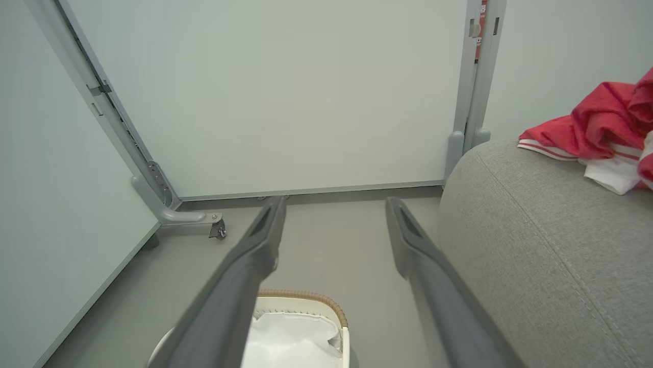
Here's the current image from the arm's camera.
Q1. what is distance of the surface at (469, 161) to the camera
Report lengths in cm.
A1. 42.7 cm.

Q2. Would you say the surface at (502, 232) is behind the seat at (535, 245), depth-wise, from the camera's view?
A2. Yep

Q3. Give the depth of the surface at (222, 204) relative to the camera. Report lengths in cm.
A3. The depth is 96.9 cm.

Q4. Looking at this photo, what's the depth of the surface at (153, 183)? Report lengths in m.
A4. Roughly 0.849 m.

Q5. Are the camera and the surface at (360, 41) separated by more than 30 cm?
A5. Yep

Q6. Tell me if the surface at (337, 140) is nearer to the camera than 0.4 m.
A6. Nope

